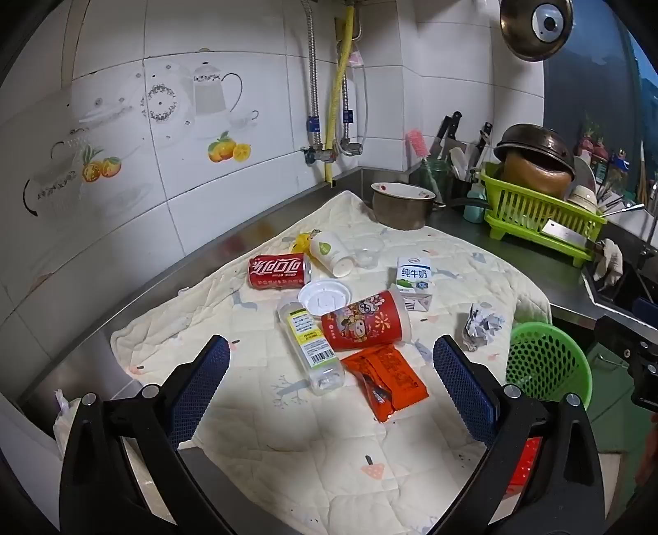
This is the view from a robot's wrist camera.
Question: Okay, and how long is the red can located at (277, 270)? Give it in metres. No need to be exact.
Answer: 0.11 m

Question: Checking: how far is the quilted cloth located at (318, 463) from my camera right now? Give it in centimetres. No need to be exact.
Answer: 22 cm

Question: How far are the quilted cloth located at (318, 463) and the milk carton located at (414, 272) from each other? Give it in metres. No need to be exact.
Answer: 0.35 m

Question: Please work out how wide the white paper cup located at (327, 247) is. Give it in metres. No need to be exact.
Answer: 0.06 m

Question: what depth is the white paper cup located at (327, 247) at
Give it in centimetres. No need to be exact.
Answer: 49 cm

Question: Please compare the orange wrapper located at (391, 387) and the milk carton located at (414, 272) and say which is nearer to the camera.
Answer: the orange wrapper

